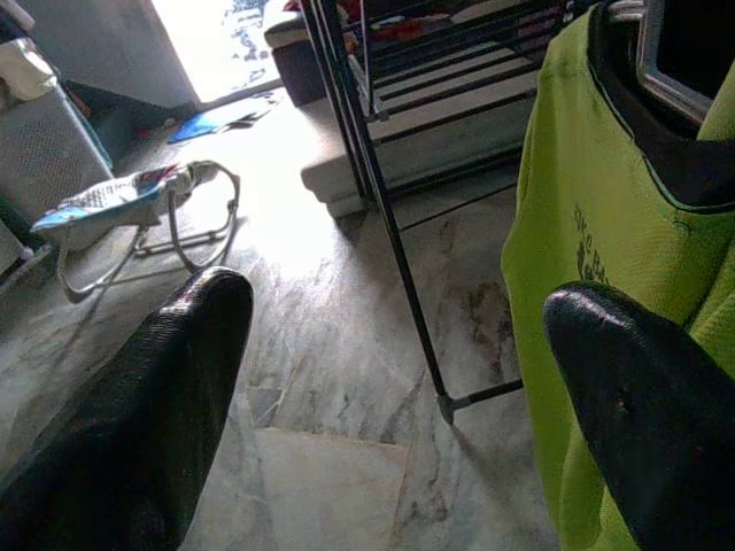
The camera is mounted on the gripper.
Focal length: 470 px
**Camera distance of point [7, 418]?**
116.4 cm

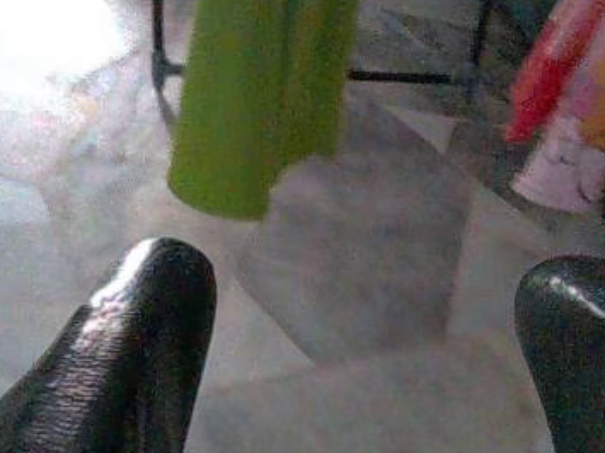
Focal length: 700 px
**Camera distance of point [568, 203]?**
71.8 cm

